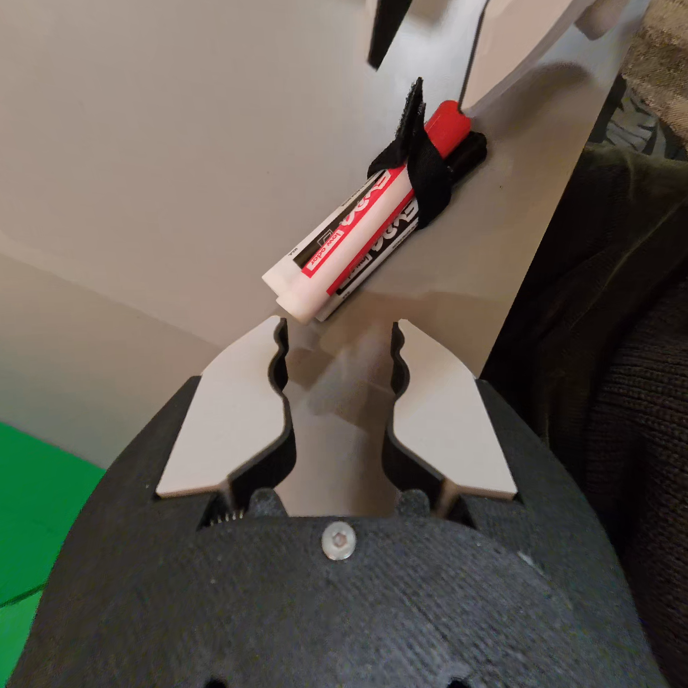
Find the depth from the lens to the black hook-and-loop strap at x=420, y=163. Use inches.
4.9
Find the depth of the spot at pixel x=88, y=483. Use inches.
5.7
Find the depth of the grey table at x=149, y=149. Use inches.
6.6
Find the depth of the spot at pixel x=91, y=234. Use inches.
6.6
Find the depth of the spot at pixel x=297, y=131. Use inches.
6.5
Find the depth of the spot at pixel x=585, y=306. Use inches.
8.3
